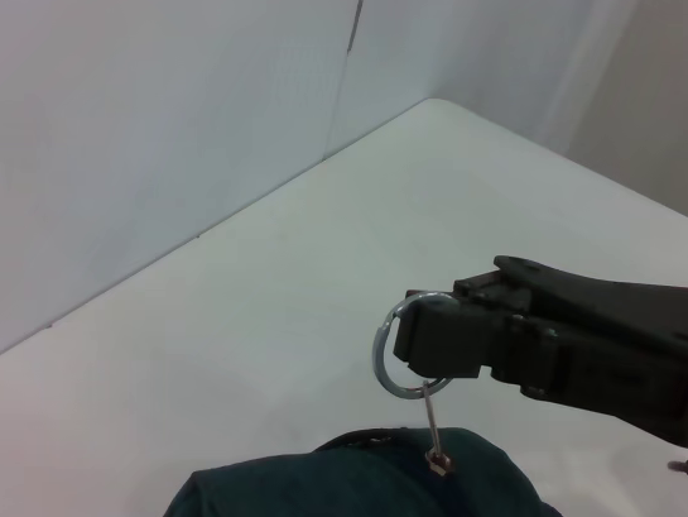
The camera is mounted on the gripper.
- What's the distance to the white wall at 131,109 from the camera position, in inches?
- 16.7 inches
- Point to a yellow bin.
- not found
